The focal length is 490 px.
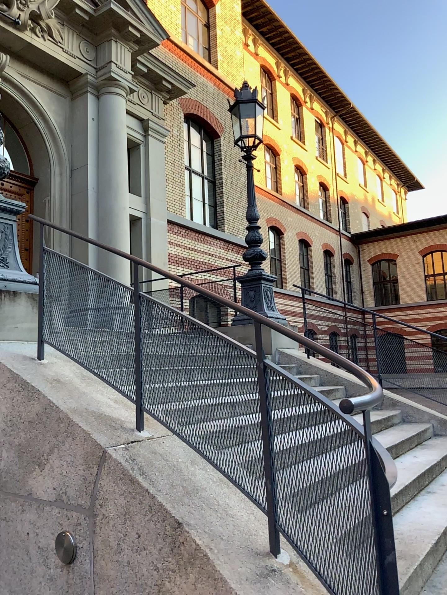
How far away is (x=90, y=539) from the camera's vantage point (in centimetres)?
250

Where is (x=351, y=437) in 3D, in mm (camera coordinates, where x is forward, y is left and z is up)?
(1677, -438, -496)

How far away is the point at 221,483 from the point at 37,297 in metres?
1.87

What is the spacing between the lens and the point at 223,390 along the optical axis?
234cm

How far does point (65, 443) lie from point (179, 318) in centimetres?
95

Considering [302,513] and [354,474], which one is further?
[302,513]

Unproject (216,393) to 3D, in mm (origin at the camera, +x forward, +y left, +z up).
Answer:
(2377, 29, -490)

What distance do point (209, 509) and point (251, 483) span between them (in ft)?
0.71

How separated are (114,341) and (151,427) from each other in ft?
1.87

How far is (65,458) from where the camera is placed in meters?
2.70

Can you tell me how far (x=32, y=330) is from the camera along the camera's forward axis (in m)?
3.63

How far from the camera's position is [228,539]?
2.01m

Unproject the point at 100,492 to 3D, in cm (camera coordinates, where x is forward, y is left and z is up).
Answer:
(247, 61, -101)

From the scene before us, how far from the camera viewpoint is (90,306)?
3.17 metres

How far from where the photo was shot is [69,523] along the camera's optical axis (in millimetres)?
2617

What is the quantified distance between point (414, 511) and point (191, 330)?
6.66 ft

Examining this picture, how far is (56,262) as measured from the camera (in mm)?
3432

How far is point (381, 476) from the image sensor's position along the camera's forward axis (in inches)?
46.1

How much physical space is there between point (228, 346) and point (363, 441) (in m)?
1.12
